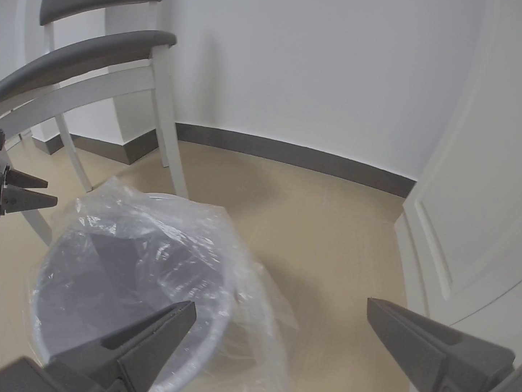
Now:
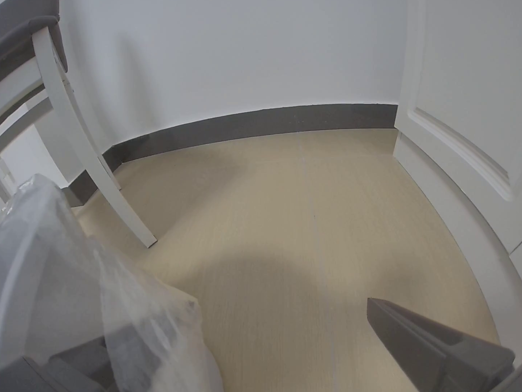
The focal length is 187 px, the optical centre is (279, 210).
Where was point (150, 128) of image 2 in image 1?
[209, 123]
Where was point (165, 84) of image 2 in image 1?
[235, 94]
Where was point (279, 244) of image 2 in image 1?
[284, 264]
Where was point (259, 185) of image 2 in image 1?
[283, 213]
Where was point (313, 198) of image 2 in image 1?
[319, 239]
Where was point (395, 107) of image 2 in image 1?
[413, 183]
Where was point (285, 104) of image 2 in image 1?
[326, 150]
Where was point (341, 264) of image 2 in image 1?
[319, 293]
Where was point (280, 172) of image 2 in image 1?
[302, 208]
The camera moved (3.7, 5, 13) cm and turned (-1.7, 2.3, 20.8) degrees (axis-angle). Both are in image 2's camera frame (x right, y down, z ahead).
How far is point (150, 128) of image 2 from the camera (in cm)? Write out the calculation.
In image 1: (209, 123)
Lens distortion: too large to triangulate
Estimated depth ≈ 60.7 cm
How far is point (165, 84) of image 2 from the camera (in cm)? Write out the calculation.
In image 1: (235, 94)
Lens distortion: too large to triangulate
Estimated depth ≈ 50.3 cm
